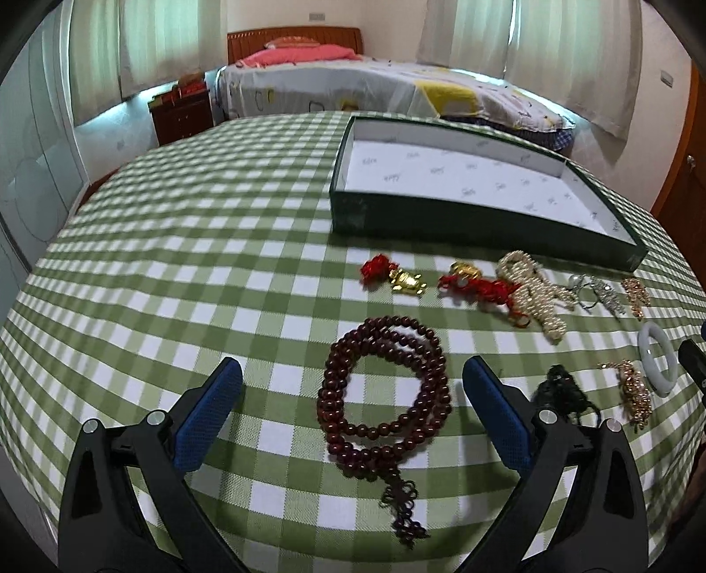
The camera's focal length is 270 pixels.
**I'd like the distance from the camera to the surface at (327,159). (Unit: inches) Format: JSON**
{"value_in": 11.0}

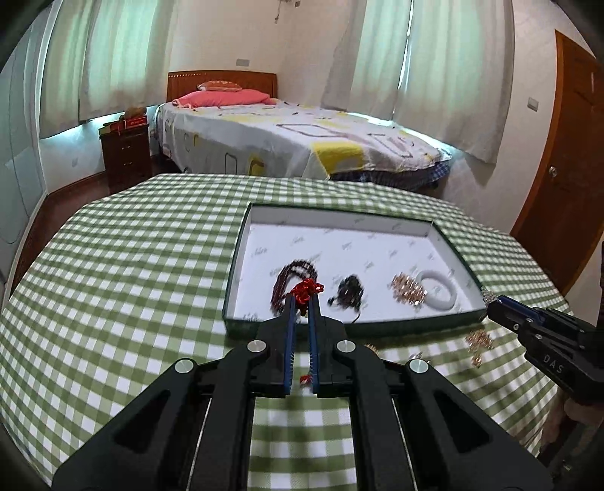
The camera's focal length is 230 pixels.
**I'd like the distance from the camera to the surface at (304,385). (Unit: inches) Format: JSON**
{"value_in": 6.9}

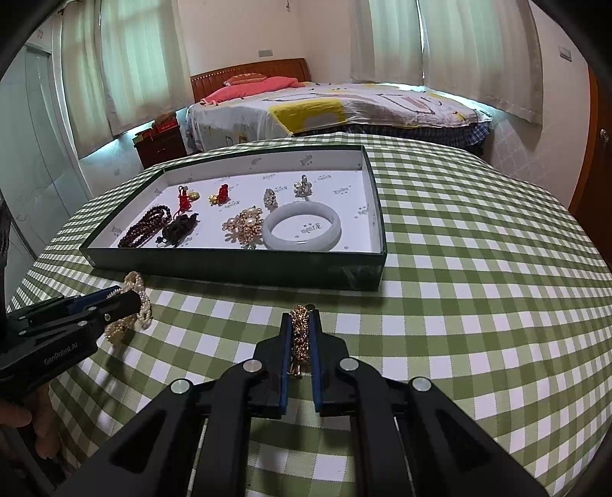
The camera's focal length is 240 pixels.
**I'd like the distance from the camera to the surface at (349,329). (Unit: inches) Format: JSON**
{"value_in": 5.4}

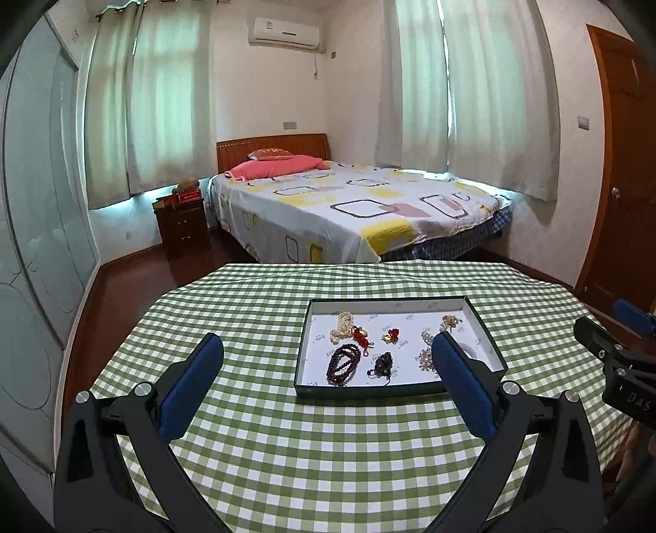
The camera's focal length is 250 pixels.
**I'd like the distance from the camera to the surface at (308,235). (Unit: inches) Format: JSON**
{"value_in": 37.0}

